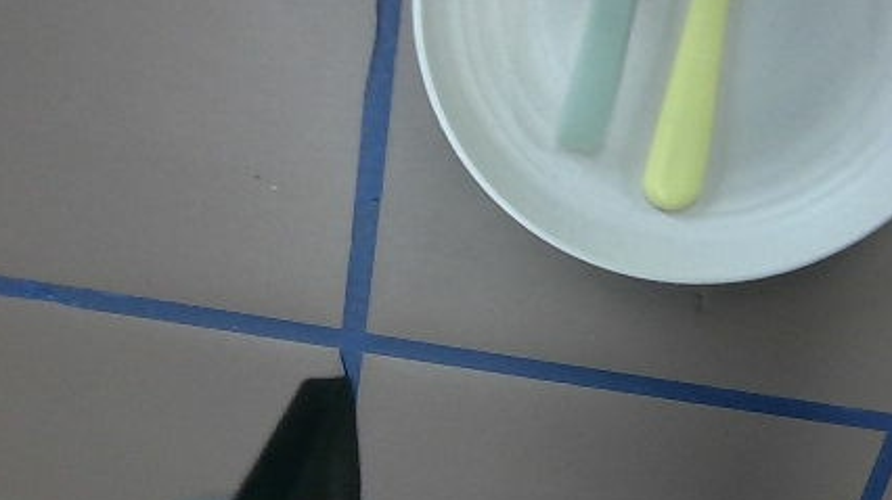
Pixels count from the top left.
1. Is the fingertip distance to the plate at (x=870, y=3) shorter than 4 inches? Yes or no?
No.
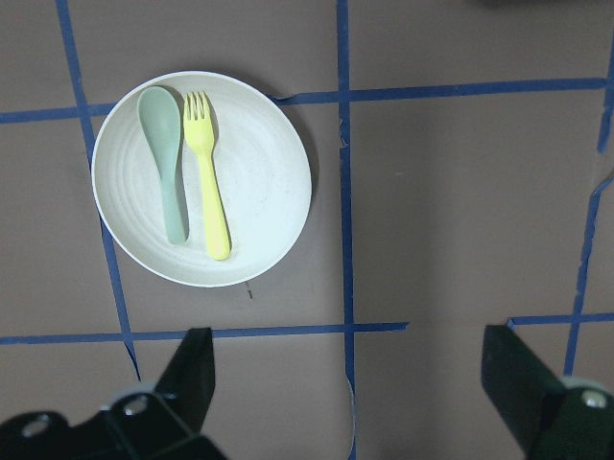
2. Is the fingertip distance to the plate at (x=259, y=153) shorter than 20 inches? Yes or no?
Yes.
